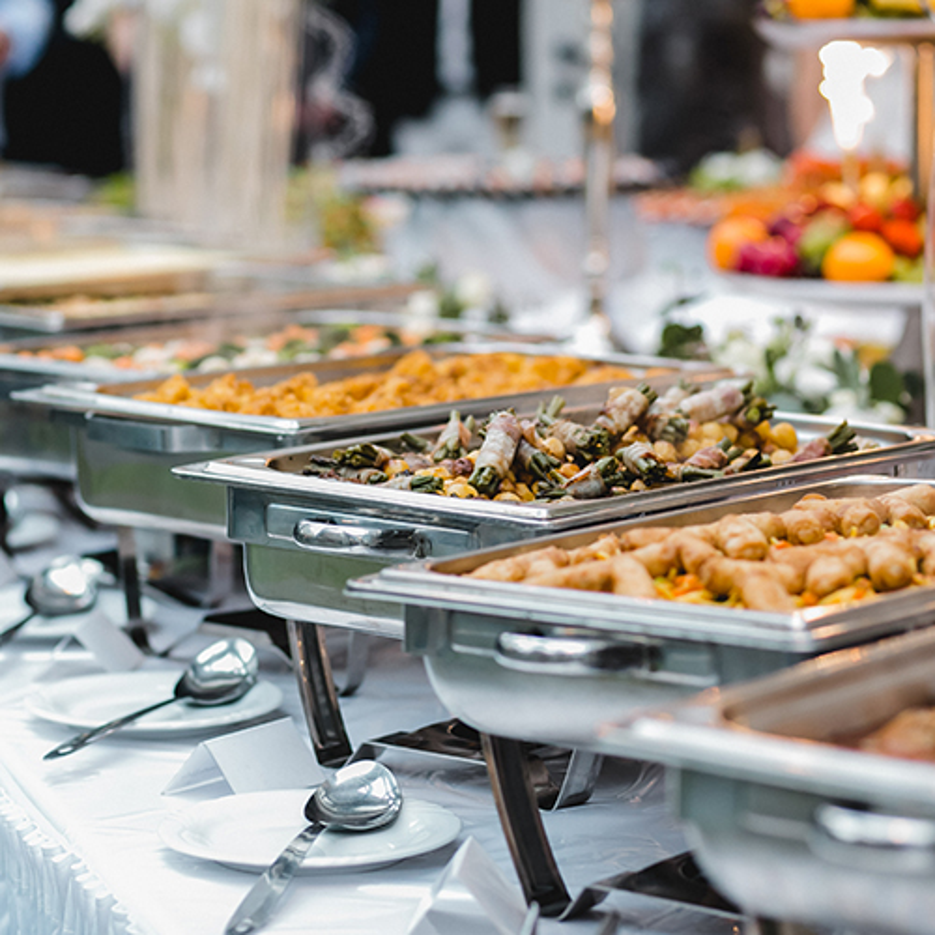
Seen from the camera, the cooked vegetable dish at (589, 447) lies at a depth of 1.5 metres.
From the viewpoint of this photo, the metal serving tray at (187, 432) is 1.7 metres away.
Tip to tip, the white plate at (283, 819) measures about 0.2 metres.
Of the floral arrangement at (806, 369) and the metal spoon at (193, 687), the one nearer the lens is the metal spoon.
